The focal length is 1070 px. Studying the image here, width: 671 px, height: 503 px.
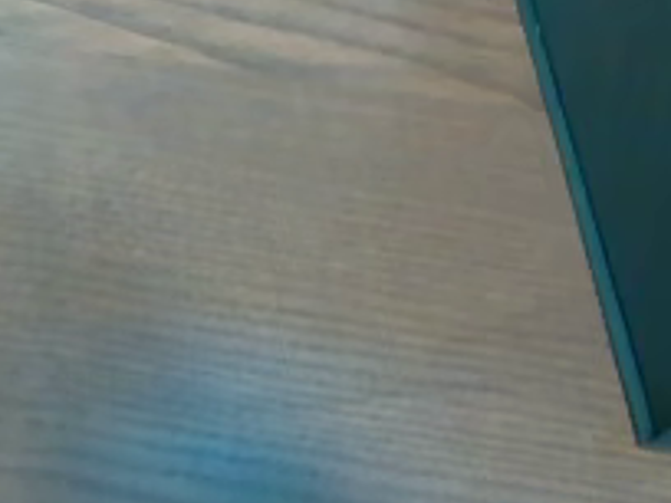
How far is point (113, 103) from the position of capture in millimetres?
283

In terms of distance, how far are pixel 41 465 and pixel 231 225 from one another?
83mm

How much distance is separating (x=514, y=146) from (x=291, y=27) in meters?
0.071

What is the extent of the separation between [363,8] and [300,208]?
8.6 cm

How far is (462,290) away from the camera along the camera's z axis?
276 mm

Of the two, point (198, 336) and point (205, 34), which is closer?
point (198, 336)

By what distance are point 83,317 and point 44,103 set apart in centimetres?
6.9

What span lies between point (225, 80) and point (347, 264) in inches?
2.64

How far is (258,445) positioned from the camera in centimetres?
23.1

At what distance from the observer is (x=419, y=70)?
0.325 m

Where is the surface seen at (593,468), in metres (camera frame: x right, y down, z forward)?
(0.055, 0.049, 0.253)

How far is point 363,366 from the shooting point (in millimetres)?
252

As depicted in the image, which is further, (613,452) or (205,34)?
(205,34)

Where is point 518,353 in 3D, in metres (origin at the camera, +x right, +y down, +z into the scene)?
(0.041, 0.025, 0.268)

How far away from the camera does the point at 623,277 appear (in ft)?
0.926

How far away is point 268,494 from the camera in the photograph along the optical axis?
224 mm

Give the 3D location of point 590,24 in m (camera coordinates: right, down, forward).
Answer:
(0.065, -0.060, 0.314)

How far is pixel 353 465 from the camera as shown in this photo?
23.5cm

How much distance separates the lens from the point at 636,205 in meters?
0.282
